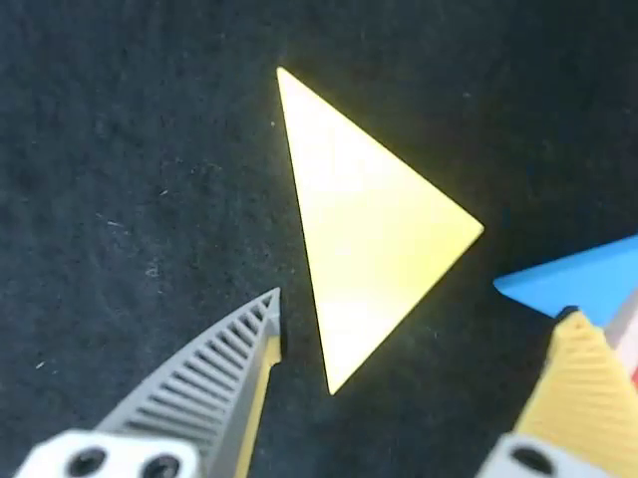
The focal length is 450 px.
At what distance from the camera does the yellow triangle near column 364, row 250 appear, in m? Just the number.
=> 0.128
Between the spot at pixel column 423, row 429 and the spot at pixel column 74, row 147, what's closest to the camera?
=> spot at pixel column 74, row 147
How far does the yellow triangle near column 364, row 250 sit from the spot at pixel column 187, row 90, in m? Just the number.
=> 0.063
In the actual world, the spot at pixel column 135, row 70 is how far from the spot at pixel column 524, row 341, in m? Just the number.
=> 0.136
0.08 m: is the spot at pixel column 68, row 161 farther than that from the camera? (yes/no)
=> yes
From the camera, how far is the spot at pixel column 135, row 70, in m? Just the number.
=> 0.115
